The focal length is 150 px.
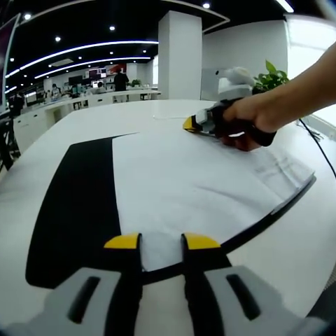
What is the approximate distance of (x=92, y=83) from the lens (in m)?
3.696

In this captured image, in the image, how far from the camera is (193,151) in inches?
10.25

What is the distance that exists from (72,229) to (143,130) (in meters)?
0.302

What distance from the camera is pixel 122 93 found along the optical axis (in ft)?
6.942

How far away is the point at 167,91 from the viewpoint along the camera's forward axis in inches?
100.51

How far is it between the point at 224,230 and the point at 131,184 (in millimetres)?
123

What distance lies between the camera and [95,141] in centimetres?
31.4

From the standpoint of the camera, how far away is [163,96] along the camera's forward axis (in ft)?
9.056

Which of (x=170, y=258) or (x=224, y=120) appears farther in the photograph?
(x=224, y=120)

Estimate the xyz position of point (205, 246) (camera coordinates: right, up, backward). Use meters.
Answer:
(0.026, -0.054, -0.089)

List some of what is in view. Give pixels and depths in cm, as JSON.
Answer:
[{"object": "blank page", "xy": [180, 183], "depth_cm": 18.5}]

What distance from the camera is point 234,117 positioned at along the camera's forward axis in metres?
0.242

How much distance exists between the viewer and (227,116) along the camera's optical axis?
0.818 feet

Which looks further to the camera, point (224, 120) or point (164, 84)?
point (164, 84)

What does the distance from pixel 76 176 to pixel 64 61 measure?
6489 millimetres

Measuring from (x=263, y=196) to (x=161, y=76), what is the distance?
3130mm

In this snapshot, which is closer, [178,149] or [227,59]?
[178,149]

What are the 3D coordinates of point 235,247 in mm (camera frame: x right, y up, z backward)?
(63, -72, -111)
